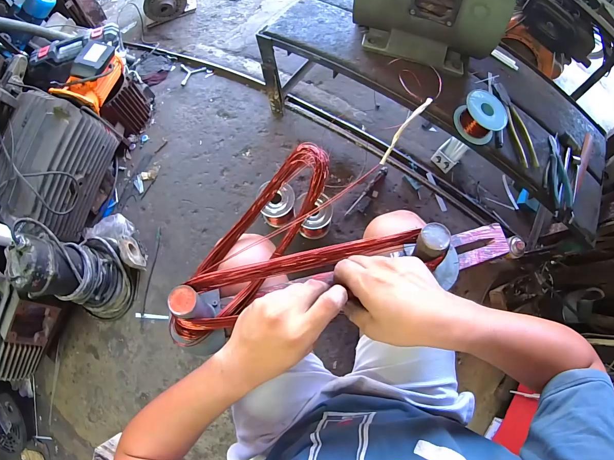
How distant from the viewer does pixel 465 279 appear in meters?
0.887

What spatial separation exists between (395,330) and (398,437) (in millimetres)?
157

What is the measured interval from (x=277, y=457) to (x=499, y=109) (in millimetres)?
746

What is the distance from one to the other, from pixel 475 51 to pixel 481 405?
40.54 inches

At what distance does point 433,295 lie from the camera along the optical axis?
285mm

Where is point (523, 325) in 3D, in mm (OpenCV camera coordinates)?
(229, 98, 264)

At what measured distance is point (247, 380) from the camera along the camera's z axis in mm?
292

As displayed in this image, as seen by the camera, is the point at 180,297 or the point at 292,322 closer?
the point at 292,322

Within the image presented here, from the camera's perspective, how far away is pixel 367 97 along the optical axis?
1.035 metres

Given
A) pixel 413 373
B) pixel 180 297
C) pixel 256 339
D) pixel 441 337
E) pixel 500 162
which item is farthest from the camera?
pixel 500 162

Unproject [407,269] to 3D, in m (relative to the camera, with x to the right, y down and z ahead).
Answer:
(0.102, 0.040, 0.306)

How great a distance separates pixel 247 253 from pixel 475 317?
29.5 cm

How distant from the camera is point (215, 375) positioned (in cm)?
29.9

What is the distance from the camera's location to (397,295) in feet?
0.931

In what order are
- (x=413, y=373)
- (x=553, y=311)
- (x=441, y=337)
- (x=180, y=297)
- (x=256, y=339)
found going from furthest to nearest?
1. (x=553, y=311)
2. (x=413, y=373)
3. (x=180, y=297)
4. (x=256, y=339)
5. (x=441, y=337)

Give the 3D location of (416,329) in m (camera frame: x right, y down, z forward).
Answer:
(0.102, 0.091, 0.269)

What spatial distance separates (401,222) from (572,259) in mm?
787

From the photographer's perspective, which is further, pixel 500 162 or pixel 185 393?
pixel 500 162

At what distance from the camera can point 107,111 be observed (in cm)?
81.8

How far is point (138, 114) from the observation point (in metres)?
0.962

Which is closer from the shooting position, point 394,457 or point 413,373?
point 394,457

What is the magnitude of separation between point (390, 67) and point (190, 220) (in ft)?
2.360

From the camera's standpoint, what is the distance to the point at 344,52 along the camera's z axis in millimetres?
650
